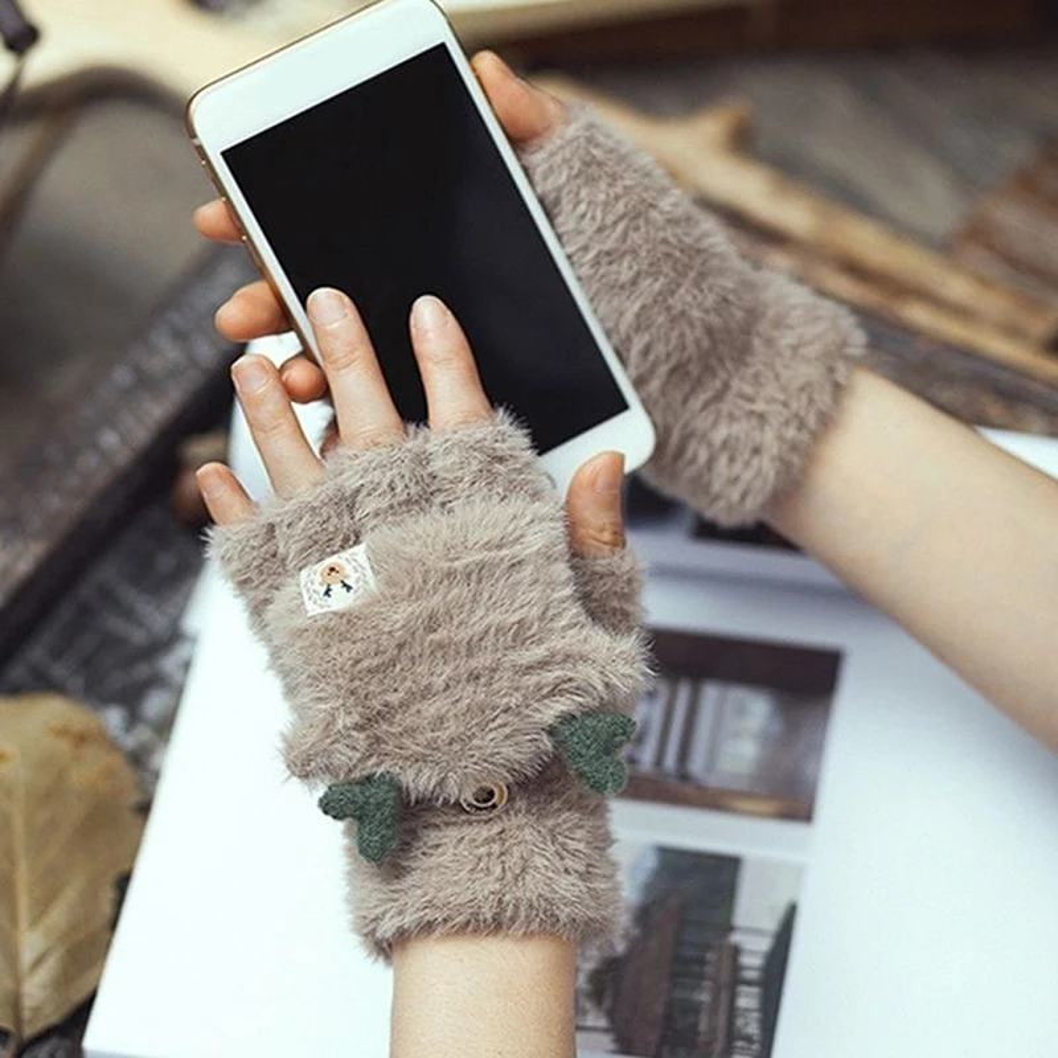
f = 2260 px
What's the phone's black screen at <426, 232>'s width? Use a full sentence.
Width-wise, the phone's black screen at <426, 232> comes in at 2.6 in.
Does a 2 in opening suffice to grasp the beige plush glove at <451, 683> across its width? Reply YES or NO.
NO
length the phone's black screen at <426, 232> please
Use a full sentence.
The actual length of the phone's black screen at <426, 232> is close to 5.5 in.
The beige plush glove at <451, 683> — depth? Use a full sentence.
The scene depth at the beige plush glove at <451, 683> is 26.1 in.
